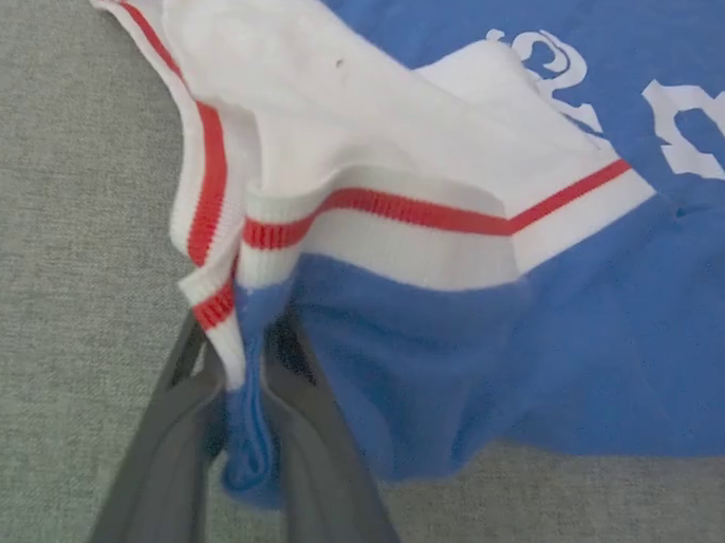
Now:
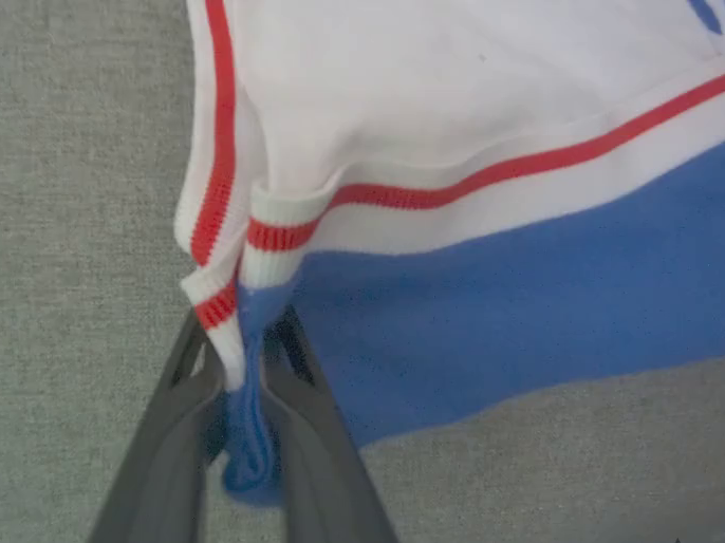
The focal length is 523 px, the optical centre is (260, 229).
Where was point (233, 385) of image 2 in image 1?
on the gripper
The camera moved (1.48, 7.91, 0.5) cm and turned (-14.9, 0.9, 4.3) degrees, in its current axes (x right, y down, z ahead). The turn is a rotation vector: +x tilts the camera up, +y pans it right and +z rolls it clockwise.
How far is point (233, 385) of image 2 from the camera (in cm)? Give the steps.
Same point in image 1: it moves with the camera, so can't triangulate
Depth ~ 8.0 cm
